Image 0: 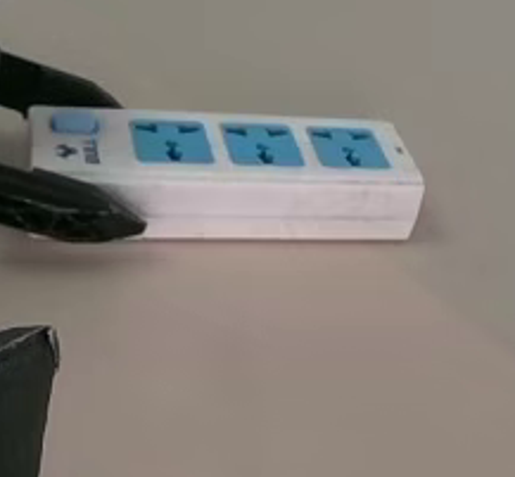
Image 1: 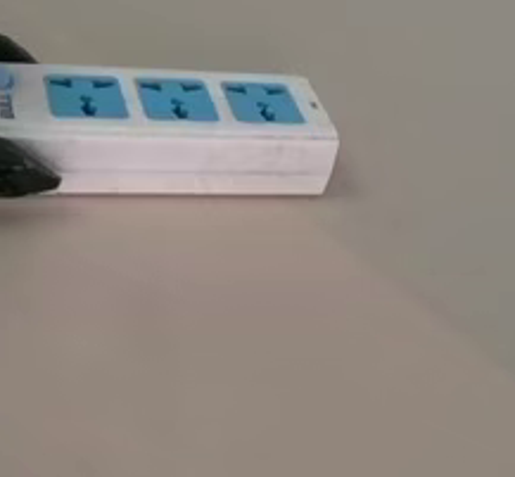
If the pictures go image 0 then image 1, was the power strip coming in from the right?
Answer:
Yes.
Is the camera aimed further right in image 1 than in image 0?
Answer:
Yes.
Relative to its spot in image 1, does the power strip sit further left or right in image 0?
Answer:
Right.
